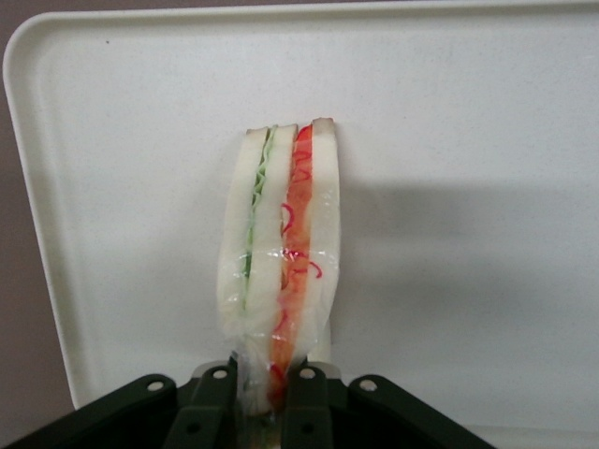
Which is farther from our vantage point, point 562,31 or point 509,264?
point 509,264

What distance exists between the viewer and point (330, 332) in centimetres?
22.8

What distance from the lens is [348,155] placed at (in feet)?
0.655

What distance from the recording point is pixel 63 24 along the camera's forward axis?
19.0 cm

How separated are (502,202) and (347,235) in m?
0.087

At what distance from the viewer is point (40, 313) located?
24.3 centimetres

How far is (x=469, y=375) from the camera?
230 millimetres

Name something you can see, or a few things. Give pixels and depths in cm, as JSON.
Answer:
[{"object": "pale triangular sandwich", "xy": [279, 262], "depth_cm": 14.4}]

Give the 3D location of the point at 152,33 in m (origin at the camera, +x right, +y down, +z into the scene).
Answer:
(-0.079, -0.103, 0.190)

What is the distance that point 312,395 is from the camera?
10.5 centimetres

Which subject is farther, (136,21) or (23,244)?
(23,244)

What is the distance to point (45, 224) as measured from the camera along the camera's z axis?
0.217 m

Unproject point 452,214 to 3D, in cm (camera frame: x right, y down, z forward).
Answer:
(8.5, -0.8, 20.4)

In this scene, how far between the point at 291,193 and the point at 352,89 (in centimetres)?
7.1

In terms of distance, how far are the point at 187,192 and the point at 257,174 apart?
0.194 feet

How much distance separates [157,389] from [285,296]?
5.2 cm

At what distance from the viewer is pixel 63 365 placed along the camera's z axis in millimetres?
254

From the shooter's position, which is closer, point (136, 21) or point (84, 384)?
point (136, 21)
